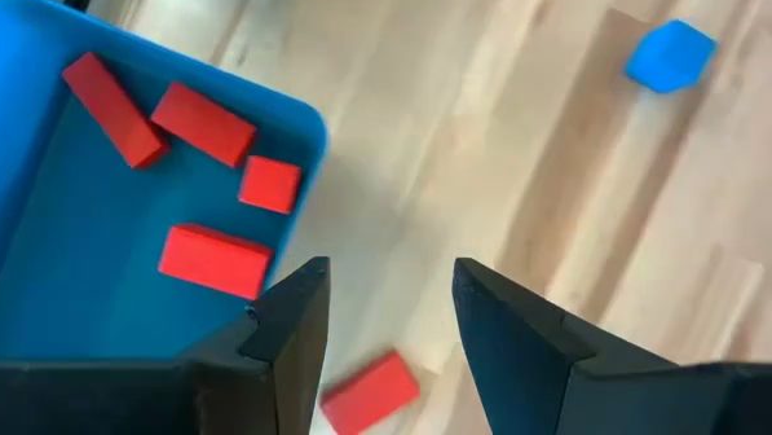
Query: When handing tools across in bottom-to-top image order, which of the blue block at pixel (673, 55) or the red block at pixel (141, 145) passes over first?
Result: the red block
Query: Suppose another picture is butted against this photo's left edge. Is the blue block at pixel (673, 55) nearer that shared border than the opposite edge?
Result: no
Query: If the frame were rotated by one half-turn, where would the red block at pixel (141, 145) sit relative to the blue block at pixel (673, 55), left or right?
Result: right
Query: Which way, right or left, should a helper shove the red block at pixel (141, 145), as seen by the camera, so the gap between it and the gripper grows?
Result: left
